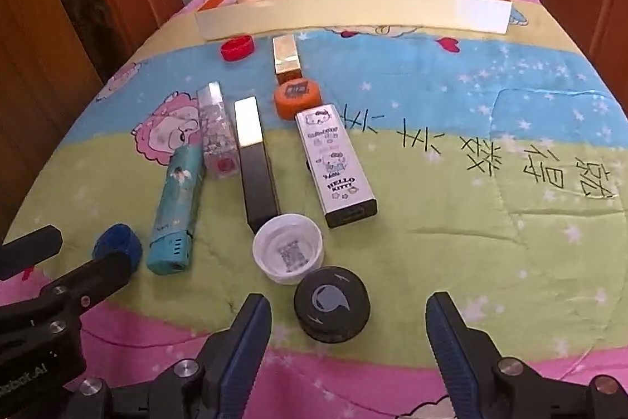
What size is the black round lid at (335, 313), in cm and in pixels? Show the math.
Actual size ≈ 3.0 cm
Endpoints: (320, 268), (344, 341)
Apparent size = sqrt((344 - 320)^2 + (341 - 268)^2) = 77 px
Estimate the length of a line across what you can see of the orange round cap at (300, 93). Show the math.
Actual size ≈ 3.0 cm
Endpoints: (275, 107), (317, 85)
Apparent size = sqrt((317 - 275)^2 + (107 - 85)^2) = 47 px
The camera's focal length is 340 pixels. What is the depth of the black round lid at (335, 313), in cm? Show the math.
Distance from the camera = focal length * actual size / apparent size = 340 * 3.0 / 77 = 13.2 cm
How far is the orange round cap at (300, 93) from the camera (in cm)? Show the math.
Distance from the camera = focal length * actual size / apparent size = 340 * 3.0 / 47 = 21.7 cm
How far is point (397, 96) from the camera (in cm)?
21.1
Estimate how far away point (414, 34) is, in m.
0.260
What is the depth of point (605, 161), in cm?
17.1
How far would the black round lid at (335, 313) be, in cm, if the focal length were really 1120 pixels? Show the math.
Distance from the camera = focal length * actual size / apparent size = 1120 * 3.0 / 77 = 43.6 cm
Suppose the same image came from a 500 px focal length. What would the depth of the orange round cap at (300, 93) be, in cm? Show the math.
Distance from the camera = focal length * actual size / apparent size = 500 * 3.0 / 47 = 31.9 cm
